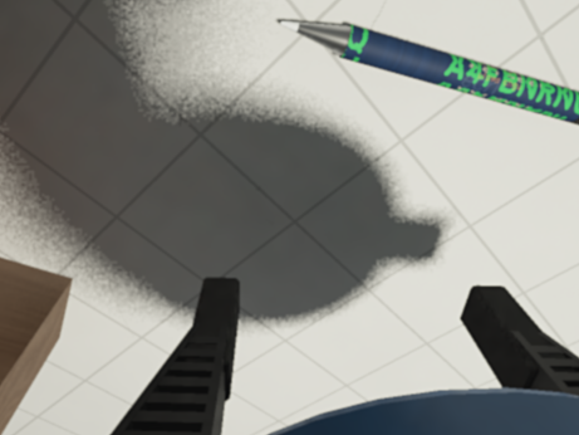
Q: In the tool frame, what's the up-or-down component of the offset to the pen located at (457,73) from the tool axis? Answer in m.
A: Up by 0.060 meters
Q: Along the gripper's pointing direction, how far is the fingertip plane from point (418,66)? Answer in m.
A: 0.017 meters
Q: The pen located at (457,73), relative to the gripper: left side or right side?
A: Right
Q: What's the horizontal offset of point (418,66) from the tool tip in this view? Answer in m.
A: Right by 0.014 meters
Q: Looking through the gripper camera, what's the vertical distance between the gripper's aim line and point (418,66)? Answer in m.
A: Up by 0.062 meters
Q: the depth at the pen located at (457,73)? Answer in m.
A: 0.094 meters
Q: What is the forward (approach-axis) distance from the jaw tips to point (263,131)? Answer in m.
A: 0.026 meters
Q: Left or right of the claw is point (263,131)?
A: Left
